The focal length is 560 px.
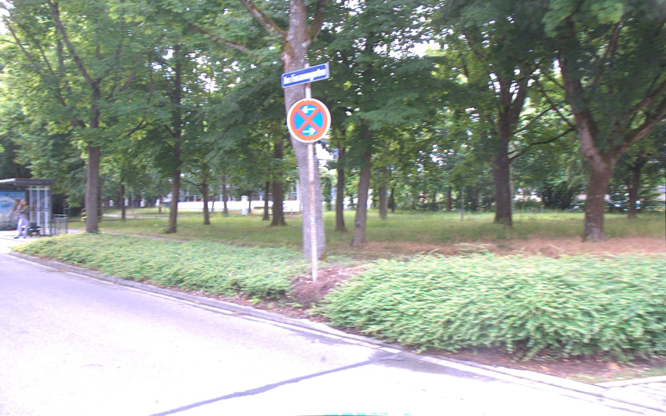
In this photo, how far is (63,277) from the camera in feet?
43.3

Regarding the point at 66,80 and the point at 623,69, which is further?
the point at 66,80

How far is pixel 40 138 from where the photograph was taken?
32.7m

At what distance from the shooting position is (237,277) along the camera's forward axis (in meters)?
9.51

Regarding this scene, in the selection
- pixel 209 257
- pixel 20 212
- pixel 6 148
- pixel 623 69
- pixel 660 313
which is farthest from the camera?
pixel 6 148

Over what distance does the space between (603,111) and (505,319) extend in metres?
9.01

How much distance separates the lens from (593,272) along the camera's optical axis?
6.07 m

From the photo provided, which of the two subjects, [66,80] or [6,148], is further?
[6,148]

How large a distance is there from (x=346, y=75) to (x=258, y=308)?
25.6 feet

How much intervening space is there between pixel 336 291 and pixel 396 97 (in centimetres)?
730

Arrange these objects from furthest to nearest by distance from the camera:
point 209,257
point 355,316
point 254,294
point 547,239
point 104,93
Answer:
point 104,93, point 547,239, point 209,257, point 254,294, point 355,316

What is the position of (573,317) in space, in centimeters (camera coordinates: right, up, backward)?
(227, -104, -542)

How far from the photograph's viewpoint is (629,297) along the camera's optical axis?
554 centimetres

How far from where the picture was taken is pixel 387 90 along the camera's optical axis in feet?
46.1

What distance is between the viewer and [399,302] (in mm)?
6383

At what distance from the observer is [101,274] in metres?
12.7

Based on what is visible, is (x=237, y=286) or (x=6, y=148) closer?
(x=237, y=286)

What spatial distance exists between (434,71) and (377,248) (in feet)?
16.8

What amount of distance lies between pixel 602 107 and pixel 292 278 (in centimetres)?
866

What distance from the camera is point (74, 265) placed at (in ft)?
47.5

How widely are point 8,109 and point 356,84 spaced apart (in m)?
26.7

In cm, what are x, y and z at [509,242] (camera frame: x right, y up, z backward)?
(470, -100, -1541)

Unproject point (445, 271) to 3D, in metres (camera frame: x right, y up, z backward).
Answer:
(1.26, -0.75, -6.58)
